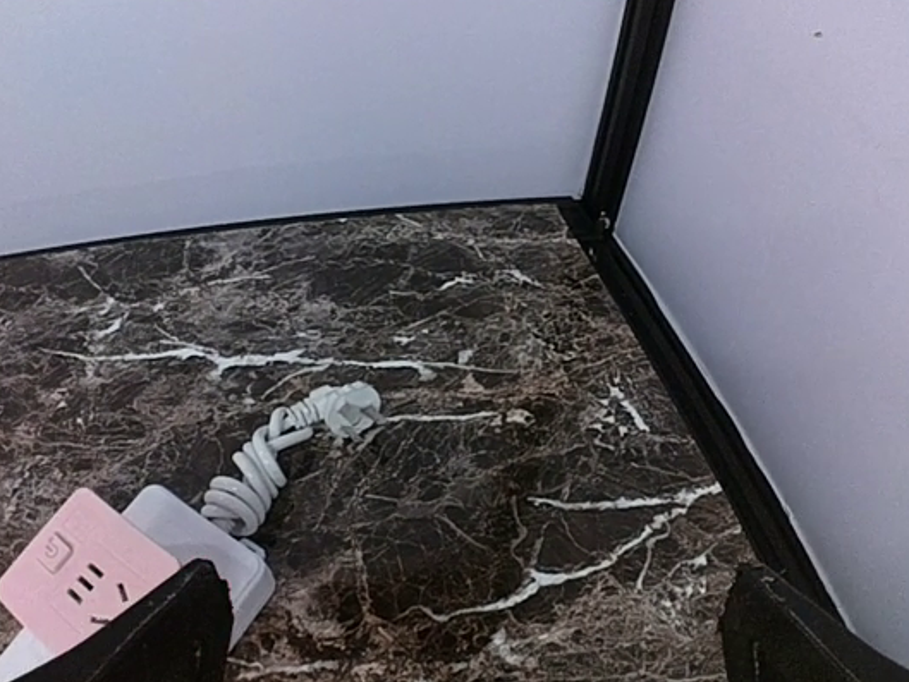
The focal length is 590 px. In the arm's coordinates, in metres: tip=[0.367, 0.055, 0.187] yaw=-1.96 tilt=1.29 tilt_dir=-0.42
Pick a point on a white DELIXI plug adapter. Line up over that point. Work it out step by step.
White DELIXI plug adapter: at (158, 514)
Where the gripper would land: below the image
Gap right in the image: about -0.138 m
Gap up in the image: about 0.078 m
Image right, in the arm's axes = (cos(yaw), sin(yaw)) = (cos(-1.96), sin(-1.96)) = (-0.379, -0.925)
Image up, in the arm's axes = (-sin(yaw), cos(yaw)) = (0.925, -0.379)
Move = gap right * image right + gap up * image up = -0.138 * (-0.379, -0.925) + 0.078 * (0.925, -0.379) = (0.124, 0.098) m
Target = tip + move = (0.367, 0.055) + (0.124, 0.098) = (0.491, 0.153) m
Distance to move = sqrt(0.124^2 + 0.098^2) = 0.158 m
Already lined up (within 0.02 m)? 0.158 >= 0.02, so no
